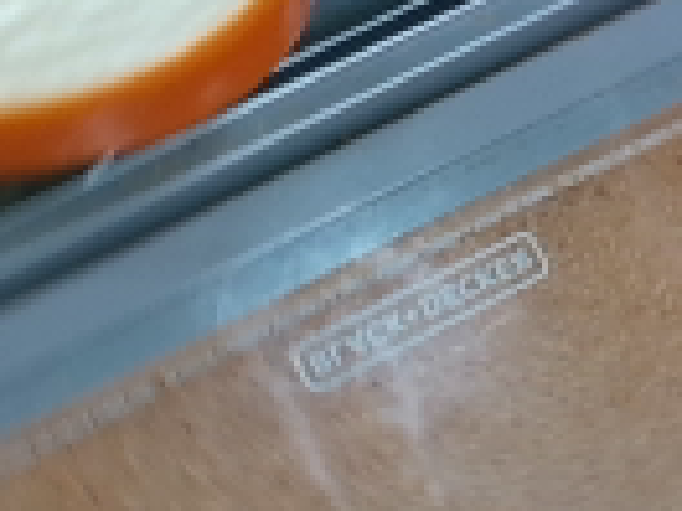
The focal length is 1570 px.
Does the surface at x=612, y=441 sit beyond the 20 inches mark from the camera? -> no
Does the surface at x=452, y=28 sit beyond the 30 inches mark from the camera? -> no
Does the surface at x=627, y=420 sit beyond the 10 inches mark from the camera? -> yes
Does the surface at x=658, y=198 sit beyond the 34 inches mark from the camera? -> no
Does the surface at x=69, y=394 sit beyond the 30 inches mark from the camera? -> no
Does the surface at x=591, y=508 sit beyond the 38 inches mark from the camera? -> no
